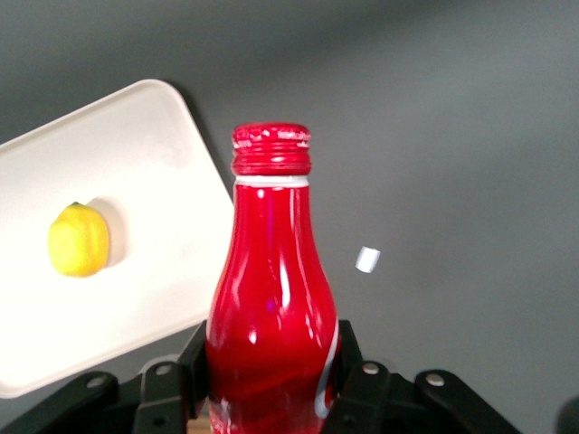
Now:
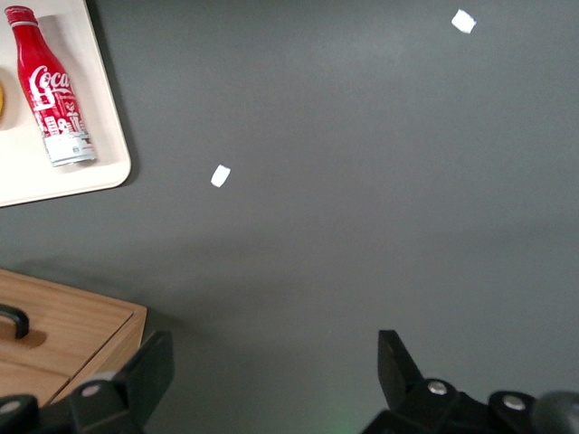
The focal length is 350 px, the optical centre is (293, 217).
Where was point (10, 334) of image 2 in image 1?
out of view
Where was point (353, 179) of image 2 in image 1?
[523, 229]
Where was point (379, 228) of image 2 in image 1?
[560, 276]
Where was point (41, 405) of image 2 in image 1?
on the gripper
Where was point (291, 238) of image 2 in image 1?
[460, 310]
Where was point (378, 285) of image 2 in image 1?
[567, 339]
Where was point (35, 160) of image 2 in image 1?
[151, 292]
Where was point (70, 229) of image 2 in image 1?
hidden
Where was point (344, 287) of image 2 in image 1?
[527, 350]
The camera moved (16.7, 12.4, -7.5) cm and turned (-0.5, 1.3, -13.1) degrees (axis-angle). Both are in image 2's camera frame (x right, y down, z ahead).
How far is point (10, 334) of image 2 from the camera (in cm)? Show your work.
Match in image 1: out of view, so can't triangulate
Depth by eye ≈ 40.2 cm
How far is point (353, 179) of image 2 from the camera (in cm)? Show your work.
Match in image 1: (523, 229)
Lens distortion: small
Without the rotation = (523, 229) rotated by (0.5, -1.3, 13.1) degrees = (503, 276)
Parallax in x = 503 - 353 = 150 px
Pixels from centre = 503 - 293 = 210 px
Depth = (focal length * move right - pixels from centre * move ahead) / parallax = (350 * 16.7 - 210 * (-7.5)) / 150 = (5845 - (-1575)) / 150 = 7420 / 150 = 49.5 cm
